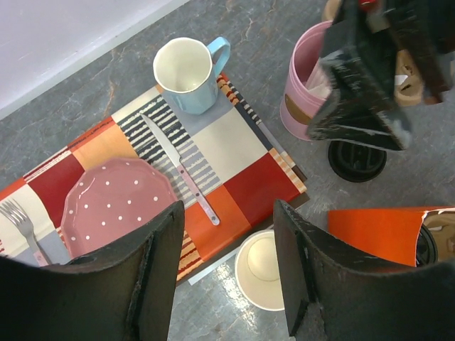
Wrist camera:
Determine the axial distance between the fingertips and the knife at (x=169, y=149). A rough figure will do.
250 mm
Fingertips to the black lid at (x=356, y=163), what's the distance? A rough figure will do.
345 mm
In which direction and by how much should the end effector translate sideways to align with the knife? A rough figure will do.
Left: 103 mm
